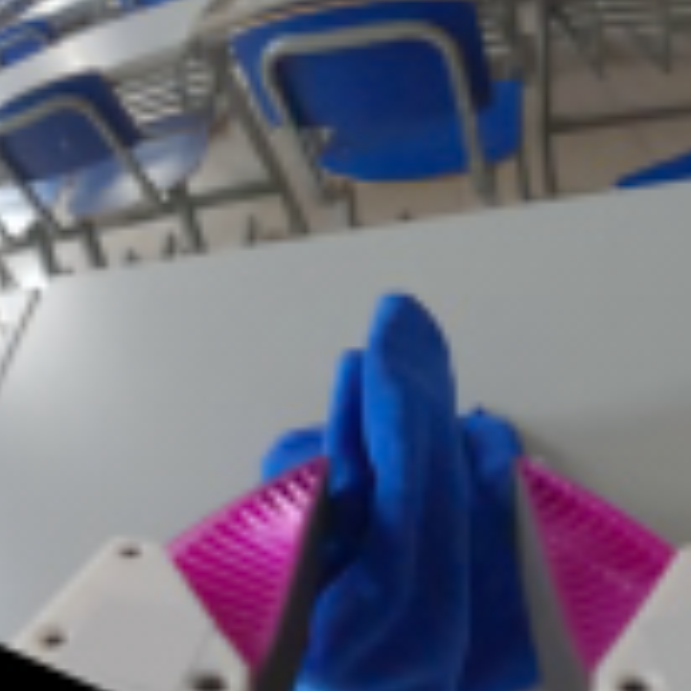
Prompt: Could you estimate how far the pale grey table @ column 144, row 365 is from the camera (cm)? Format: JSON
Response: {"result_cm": 41.5}

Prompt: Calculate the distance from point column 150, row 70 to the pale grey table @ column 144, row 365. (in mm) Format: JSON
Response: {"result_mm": 755}

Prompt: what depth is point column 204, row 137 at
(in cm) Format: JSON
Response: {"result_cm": 135.4}

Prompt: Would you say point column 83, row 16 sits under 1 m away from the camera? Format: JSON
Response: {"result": false}

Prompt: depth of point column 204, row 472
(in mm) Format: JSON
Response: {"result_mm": 343}

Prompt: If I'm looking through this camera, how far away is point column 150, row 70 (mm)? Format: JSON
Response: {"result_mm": 940}

